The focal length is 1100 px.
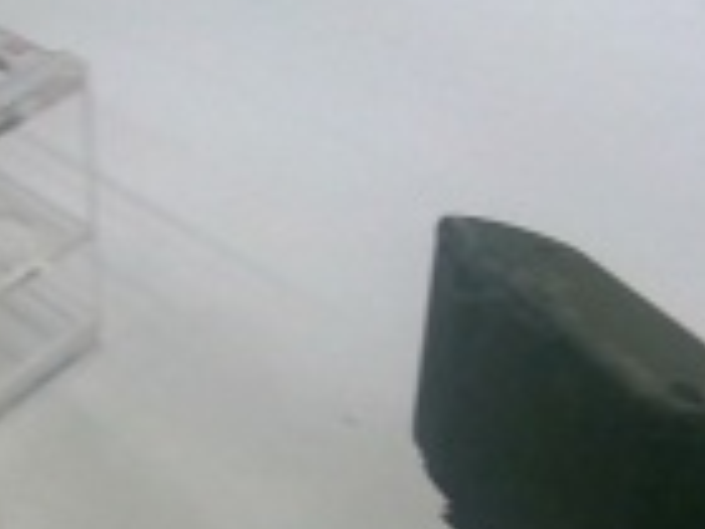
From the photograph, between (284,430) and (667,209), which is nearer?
(284,430)

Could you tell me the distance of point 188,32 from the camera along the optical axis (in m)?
0.346

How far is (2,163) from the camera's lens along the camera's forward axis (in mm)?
288

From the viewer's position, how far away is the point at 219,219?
28.1 cm

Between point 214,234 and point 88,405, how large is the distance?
0.210 ft

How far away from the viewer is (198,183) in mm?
290

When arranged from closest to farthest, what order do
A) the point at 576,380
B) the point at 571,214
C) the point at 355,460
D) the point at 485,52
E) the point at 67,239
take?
the point at 576,380
the point at 355,460
the point at 67,239
the point at 571,214
the point at 485,52

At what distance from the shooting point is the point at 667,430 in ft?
0.255

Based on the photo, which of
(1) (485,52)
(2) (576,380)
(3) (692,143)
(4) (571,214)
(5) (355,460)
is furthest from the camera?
(1) (485,52)

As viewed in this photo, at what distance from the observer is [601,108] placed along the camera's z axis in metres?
0.334

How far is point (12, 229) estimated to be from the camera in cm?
26.7

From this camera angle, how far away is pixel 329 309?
0.854 feet

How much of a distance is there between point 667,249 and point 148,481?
0.142m

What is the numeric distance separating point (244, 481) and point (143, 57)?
6.37 inches

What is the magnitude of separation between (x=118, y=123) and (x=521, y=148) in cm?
10.9

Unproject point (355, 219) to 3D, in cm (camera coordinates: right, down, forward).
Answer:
(-0.1, -1.1, 28.6)

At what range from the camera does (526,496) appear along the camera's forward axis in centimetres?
9.0

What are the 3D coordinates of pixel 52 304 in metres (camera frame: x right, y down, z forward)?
(-0.069, 0.009, 0.248)

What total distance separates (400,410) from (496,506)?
14.6 centimetres

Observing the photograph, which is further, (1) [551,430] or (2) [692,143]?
(2) [692,143]

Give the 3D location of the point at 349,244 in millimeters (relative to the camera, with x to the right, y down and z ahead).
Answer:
(-2, -5, 278)

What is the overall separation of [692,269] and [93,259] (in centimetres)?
14.1
